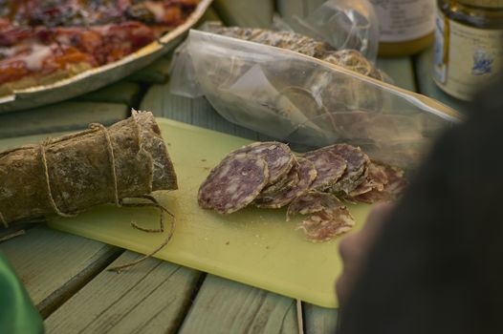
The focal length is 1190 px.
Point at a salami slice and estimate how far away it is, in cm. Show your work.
Pixel: (233, 183)
Opposite edges: (200, 205), (266, 162)
Size in the image = sqrt((266 - 200)^2 + (205 - 162)^2) = 79 px
True size ≈ 6.0 cm
Distance from the camera = focal length * true size / size in the image = 1190 * 6.0 / 79 = 90.4 cm
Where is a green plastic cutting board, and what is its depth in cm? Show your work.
Pixel: (216, 233)
Opposite edges: (53, 219), (339, 270)
Size in the image = sqrt((339 - 53)^2 + (270 - 219)^2) = 291 px
True size ≈ 21.5 cm
Distance from the camera = focal length * true size / size in the image = 1190 * 21.5 / 291 = 87.9 cm
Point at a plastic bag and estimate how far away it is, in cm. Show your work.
Pixel: (309, 99)
Opposite edges: (179, 63), (433, 134)
Size in the image = sqrt((433 - 179)^2 + (134 - 63)^2) = 264 px
True size ≈ 21.7 cm
Distance from the camera = focal length * true size / size in the image = 1190 * 21.7 / 264 = 97.8 cm
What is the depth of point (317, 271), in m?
0.840
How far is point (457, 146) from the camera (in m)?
0.487
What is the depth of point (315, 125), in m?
0.976
